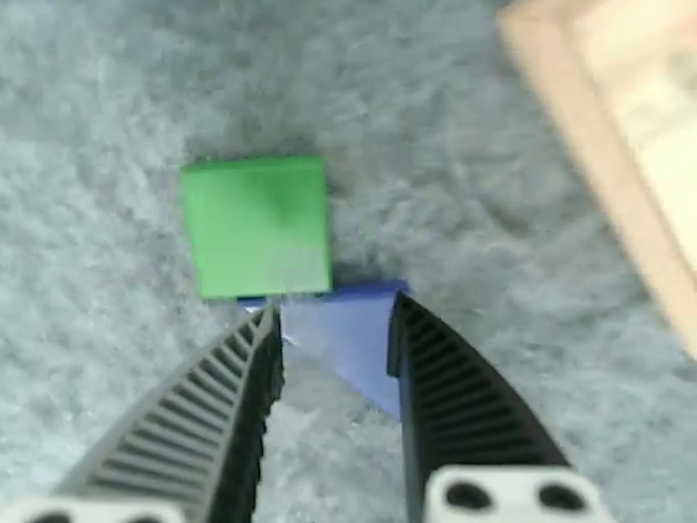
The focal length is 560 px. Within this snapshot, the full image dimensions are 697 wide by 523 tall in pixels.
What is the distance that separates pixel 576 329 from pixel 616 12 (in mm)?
92

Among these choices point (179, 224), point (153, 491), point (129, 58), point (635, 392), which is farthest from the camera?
point (635, 392)

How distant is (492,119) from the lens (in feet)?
0.47

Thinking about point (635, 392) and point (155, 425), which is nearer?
point (155, 425)

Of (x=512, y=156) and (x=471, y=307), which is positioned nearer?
(x=512, y=156)

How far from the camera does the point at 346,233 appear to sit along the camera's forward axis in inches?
6.13

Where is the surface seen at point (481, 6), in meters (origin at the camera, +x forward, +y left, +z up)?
(0.130, -0.031, 0.059)

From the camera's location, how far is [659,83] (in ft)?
0.45

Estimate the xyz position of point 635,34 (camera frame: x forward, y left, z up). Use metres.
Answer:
(0.132, -0.068, 0.054)

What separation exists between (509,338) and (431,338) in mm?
71

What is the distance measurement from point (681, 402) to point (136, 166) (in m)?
0.19

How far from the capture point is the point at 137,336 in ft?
0.55

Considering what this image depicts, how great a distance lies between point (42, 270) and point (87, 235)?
0.02 m

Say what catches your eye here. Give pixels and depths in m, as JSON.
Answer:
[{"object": "green square", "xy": [256, 225], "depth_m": 0.143}, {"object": "blue triangle", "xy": [354, 343], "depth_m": 0.162}, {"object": "tray", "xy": [553, 46], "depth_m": 0.126}]

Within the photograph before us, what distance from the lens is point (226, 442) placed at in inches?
3.42

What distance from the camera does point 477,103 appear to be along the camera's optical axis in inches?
5.53

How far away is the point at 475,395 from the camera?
9.7 centimetres

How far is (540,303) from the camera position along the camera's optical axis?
17.1 centimetres
